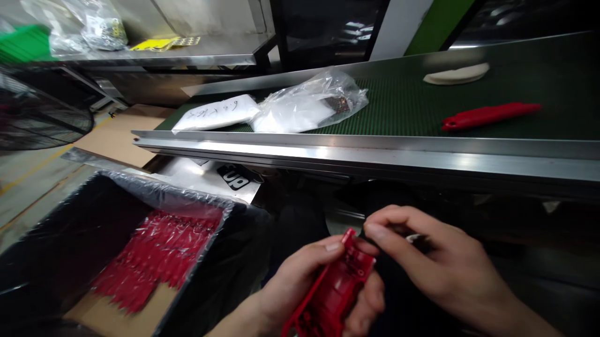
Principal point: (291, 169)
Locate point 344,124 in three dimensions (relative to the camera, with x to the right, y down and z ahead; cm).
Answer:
(11.5, -12.9, 32.1)

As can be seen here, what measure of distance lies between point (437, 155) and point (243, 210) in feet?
1.360

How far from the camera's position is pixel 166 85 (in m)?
0.699

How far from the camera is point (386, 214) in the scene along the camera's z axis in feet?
0.460

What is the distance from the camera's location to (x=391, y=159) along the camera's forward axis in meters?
0.237

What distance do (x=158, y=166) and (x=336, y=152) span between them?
811 mm

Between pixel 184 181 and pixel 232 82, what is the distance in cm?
55.5

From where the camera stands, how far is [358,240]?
16.1 centimetres

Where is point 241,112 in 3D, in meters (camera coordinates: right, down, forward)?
(-0.130, -0.200, 0.393)

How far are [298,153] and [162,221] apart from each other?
27.47 inches

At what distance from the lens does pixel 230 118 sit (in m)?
0.387

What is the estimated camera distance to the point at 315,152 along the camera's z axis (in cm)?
27.3

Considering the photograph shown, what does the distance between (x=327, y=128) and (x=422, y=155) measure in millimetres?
177

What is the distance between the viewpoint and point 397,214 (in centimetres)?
13.5

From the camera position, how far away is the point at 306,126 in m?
0.323

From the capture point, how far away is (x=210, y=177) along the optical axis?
63.3 centimetres

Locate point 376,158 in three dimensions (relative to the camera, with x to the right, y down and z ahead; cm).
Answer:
(14.0, -2.4, 24.5)
